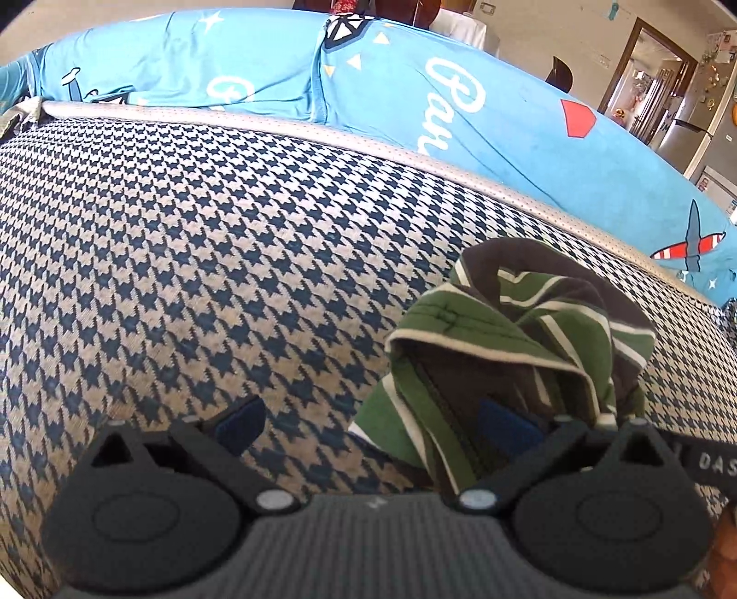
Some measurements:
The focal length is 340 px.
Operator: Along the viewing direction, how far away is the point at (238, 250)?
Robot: 23.7 cm
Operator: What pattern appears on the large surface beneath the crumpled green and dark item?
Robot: The surface bears a dark and light houndstooth pattern.
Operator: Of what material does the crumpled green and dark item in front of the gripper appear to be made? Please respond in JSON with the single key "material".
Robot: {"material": "fabric"}
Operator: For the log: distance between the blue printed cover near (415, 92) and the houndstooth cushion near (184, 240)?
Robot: 31.5 cm
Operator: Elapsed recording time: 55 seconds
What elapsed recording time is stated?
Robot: The stated elapsed recording time is 55 seconds.
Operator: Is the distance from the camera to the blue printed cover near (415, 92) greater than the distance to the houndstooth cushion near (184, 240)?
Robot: yep
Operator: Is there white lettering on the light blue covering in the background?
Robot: Yes, white lettering is visible on the light blue covering.
